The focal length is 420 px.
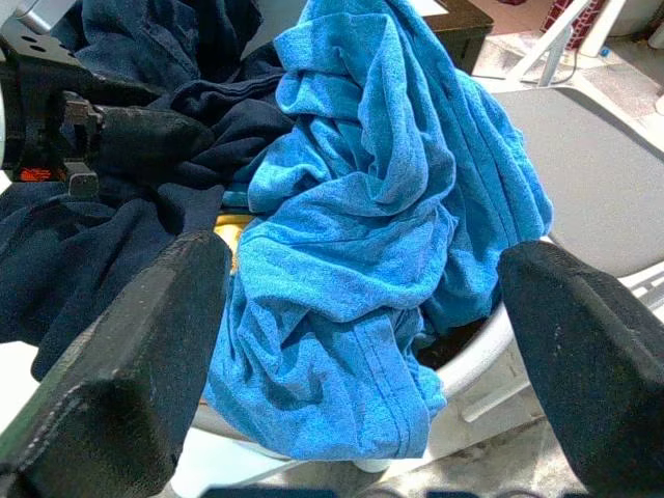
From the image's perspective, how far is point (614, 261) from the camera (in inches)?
19.77

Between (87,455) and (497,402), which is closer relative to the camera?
(87,455)

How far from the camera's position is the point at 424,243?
205 millimetres

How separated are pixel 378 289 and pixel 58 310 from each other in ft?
0.498

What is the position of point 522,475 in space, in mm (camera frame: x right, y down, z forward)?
(342, 422, 764)

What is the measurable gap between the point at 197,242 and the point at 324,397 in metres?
0.126

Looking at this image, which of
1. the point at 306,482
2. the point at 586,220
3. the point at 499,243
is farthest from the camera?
the point at 306,482

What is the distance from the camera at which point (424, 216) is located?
8.08 inches

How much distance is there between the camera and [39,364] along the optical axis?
0.184 meters

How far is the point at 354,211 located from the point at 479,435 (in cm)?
76.0

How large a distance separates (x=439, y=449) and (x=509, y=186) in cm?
69.1

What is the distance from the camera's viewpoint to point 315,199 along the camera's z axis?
200 mm

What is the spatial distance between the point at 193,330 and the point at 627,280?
551mm

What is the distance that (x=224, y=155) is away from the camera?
0.236 meters

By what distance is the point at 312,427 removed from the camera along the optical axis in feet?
0.613

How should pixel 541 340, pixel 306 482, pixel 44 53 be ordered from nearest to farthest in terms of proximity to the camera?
pixel 541 340, pixel 44 53, pixel 306 482

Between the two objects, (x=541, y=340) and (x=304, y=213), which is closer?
(x=541, y=340)

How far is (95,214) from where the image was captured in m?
0.213

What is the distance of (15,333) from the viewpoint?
19.0cm

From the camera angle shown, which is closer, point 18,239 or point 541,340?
point 541,340

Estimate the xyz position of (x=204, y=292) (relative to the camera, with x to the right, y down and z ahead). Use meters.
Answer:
(-0.027, 0.009, 0.086)

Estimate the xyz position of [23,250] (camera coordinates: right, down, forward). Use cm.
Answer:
(-15.0, 0.2, 19.5)

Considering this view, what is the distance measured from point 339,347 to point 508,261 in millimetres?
112
